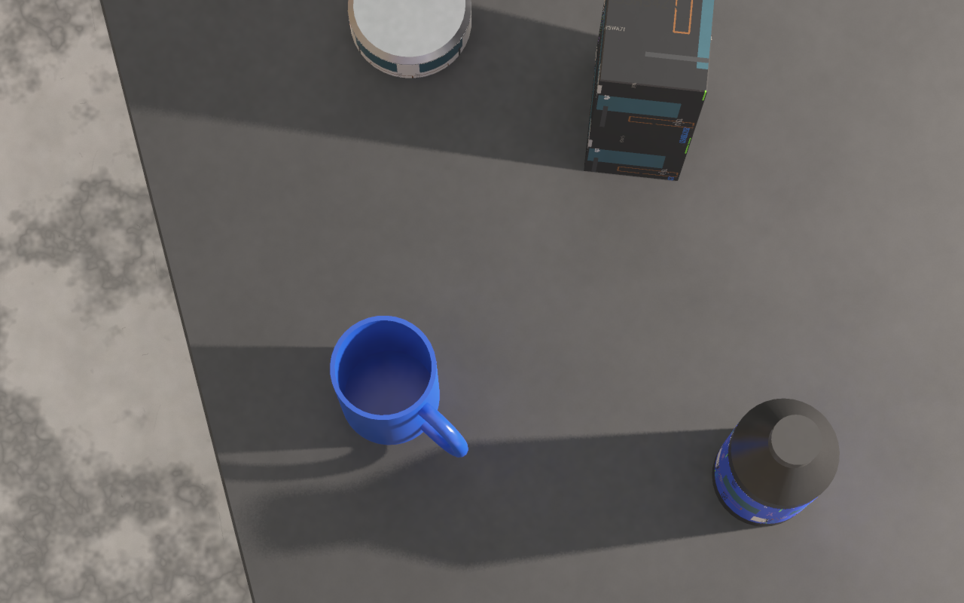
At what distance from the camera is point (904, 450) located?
1.289m

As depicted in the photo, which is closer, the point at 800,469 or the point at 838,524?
the point at 800,469

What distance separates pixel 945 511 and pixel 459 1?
47.3cm

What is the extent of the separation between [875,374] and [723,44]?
0.254m

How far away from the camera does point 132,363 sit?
2012 millimetres

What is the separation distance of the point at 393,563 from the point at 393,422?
0.113 metres

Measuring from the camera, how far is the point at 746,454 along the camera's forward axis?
3.856 feet

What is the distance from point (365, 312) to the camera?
1.311 metres

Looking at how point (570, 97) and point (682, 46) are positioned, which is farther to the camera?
point (570, 97)

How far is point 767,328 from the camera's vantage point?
130.8cm

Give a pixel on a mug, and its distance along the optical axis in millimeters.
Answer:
[391,384], 1295 millimeters

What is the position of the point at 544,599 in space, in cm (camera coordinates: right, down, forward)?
(4.1, 19.5, 126.5)

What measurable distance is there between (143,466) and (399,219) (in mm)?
756

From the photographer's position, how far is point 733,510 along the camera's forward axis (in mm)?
1260

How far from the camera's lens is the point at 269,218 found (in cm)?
132.7

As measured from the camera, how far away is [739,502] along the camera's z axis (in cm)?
122.7

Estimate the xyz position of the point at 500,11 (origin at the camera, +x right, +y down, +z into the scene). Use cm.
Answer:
(1.3, -20.4, 136.3)
